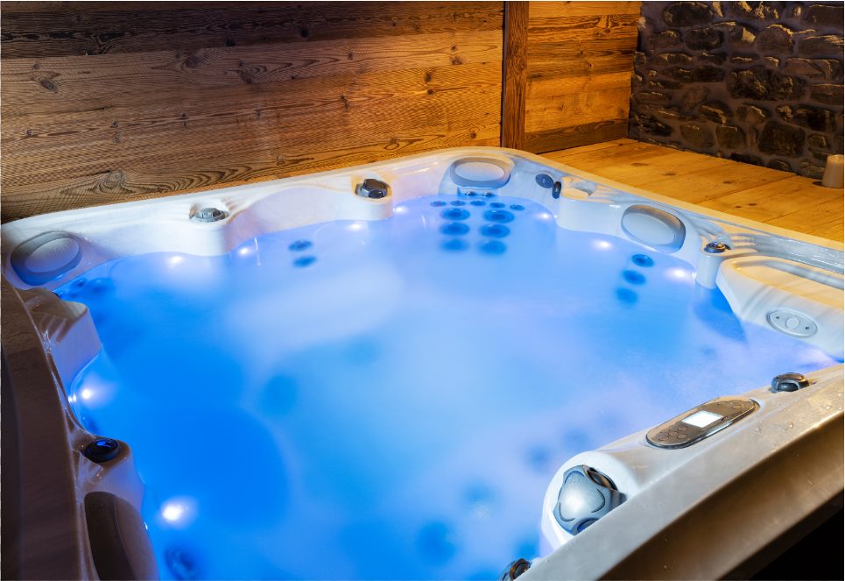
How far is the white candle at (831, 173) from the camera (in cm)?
257.0
